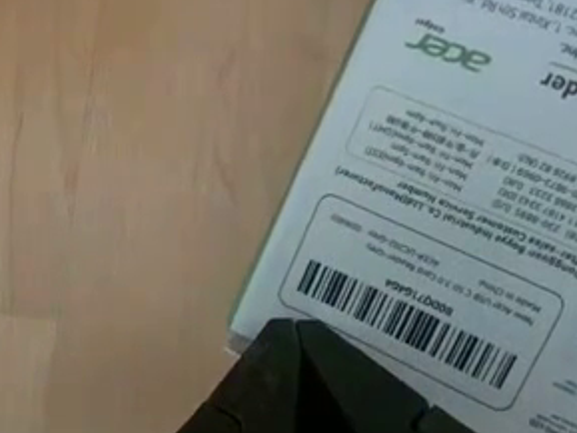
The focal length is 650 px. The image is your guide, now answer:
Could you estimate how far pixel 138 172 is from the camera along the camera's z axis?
5.65 inches

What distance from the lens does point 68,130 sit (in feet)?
0.476

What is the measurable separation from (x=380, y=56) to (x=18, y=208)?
9.1 centimetres

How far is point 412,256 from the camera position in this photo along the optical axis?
98 mm

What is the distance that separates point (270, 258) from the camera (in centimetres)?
10.1

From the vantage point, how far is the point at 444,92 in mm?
98

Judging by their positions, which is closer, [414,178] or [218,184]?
[414,178]

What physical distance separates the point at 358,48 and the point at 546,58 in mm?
26

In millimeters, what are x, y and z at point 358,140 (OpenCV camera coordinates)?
(10, -11, 99)

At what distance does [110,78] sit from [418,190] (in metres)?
0.081

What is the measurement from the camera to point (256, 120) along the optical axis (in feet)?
0.469

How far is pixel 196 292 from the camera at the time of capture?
141 mm

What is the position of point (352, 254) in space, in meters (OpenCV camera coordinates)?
(0.009, 0.006, 0.099)

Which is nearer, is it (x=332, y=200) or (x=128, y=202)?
(x=332, y=200)

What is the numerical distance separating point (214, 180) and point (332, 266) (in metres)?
0.051

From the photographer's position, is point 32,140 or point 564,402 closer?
point 564,402

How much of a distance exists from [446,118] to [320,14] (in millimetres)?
57

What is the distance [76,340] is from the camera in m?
0.142

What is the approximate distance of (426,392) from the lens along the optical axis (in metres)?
0.098

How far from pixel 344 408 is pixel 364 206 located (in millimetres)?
35

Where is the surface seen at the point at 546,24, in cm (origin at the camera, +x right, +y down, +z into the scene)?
(3.6, -2.7, 9.6)
